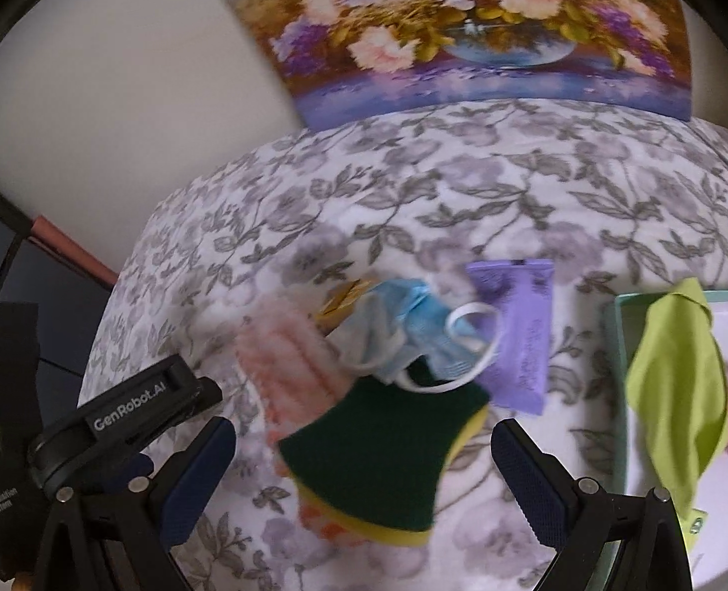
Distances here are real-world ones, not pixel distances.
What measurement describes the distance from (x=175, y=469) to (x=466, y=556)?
166mm

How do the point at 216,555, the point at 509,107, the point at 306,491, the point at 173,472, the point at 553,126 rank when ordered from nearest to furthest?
the point at 173,472
the point at 306,491
the point at 216,555
the point at 553,126
the point at 509,107

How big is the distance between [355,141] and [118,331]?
19.86 inches

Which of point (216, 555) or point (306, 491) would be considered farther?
point (216, 555)

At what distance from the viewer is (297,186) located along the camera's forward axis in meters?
0.36

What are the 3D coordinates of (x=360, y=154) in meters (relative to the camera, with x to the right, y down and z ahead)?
(-0.003, -0.170, 0.342)

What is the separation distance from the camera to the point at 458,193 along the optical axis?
0.836 ft

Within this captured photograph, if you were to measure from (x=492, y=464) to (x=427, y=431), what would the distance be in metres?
0.07

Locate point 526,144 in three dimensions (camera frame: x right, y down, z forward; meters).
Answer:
(0.163, -0.158, 0.254)

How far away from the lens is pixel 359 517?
90 mm

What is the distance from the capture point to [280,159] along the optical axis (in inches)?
16.60

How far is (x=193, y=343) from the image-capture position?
0.982ft

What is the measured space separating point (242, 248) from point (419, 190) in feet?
0.70

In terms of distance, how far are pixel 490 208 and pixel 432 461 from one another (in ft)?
0.67

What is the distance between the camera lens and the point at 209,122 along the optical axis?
0.47 metres

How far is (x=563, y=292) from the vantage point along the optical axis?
0.588ft

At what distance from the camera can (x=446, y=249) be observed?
23.2cm

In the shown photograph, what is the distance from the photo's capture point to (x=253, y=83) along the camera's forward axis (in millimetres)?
399

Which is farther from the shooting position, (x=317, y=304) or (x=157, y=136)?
(x=157, y=136)

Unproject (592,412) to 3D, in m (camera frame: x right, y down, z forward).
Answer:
(0.139, 0.066, 0.137)

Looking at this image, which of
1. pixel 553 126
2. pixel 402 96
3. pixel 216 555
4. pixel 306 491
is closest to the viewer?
pixel 306 491

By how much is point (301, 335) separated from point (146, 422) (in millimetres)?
116

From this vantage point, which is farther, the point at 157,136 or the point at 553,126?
the point at 157,136
